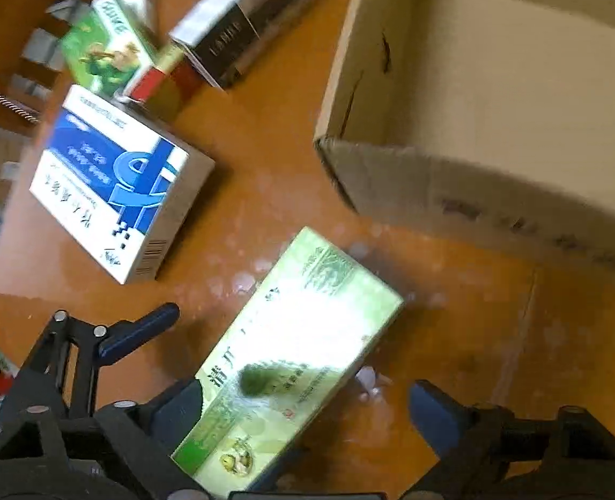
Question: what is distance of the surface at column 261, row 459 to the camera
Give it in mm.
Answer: 159 millimeters

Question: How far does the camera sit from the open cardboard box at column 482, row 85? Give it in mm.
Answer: 237 millimeters

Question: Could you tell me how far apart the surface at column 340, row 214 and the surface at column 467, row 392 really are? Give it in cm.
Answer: 13.0 centimeters

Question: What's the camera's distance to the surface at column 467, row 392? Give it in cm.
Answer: 20.3 centimeters

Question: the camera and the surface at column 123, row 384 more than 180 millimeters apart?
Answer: yes

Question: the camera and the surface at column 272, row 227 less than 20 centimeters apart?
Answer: no

